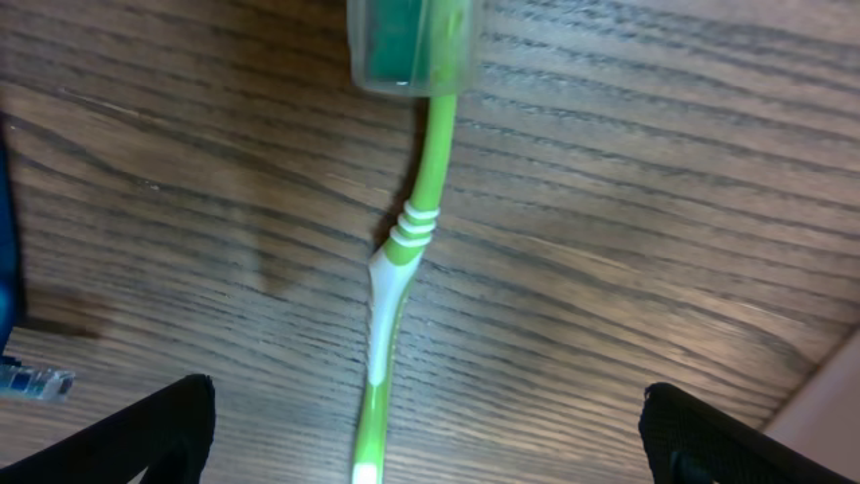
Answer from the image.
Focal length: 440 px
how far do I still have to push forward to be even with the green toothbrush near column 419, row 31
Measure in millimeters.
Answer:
About 17 mm along the axis.
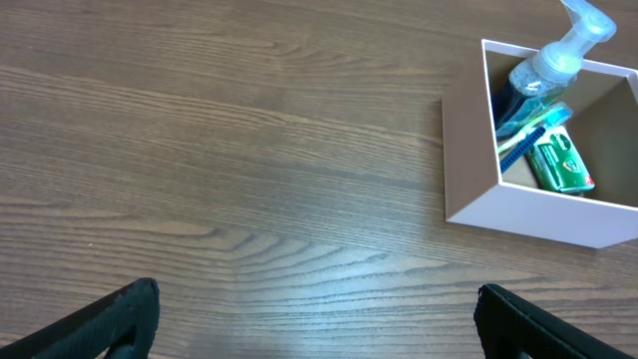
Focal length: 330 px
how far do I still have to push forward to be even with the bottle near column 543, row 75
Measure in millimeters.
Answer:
About 276 mm along the axis.
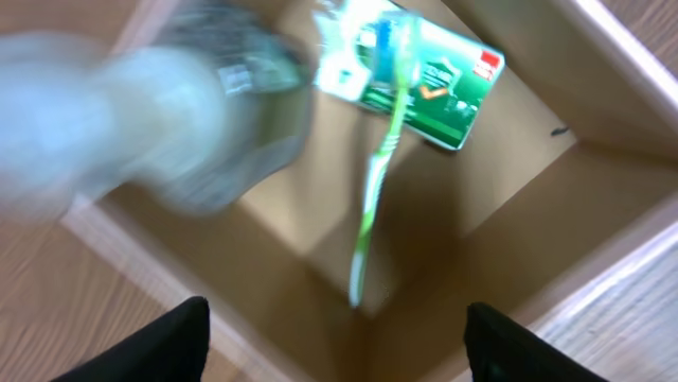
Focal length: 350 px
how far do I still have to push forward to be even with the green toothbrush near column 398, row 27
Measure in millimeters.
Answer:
About 125 mm along the axis.
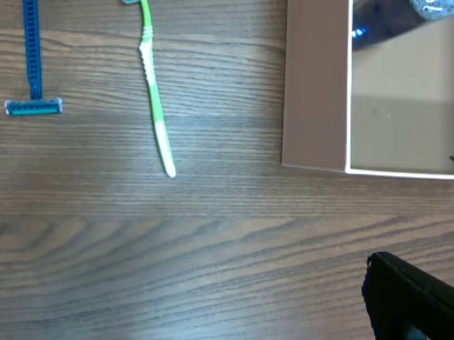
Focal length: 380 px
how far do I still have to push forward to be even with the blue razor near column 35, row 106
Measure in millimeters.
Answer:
About 212 mm along the axis.
